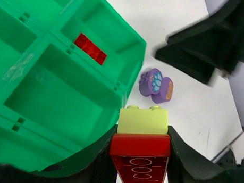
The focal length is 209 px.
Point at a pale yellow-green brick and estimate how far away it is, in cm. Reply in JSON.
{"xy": [142, 121], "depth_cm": 13.2}
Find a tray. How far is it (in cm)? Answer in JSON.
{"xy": [41, 86], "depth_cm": 32.9}
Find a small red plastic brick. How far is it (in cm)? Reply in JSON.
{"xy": [140, 158], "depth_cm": 11.7}
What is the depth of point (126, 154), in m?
0.11
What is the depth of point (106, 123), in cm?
36.3
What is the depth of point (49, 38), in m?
0.27
